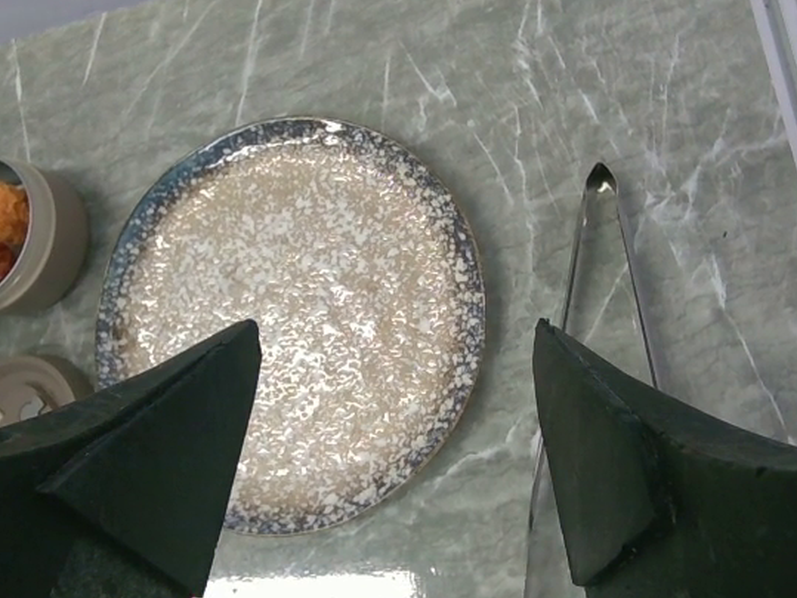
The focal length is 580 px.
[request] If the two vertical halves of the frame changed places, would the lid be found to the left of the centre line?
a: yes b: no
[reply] b
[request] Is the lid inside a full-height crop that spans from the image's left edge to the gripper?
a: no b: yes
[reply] b
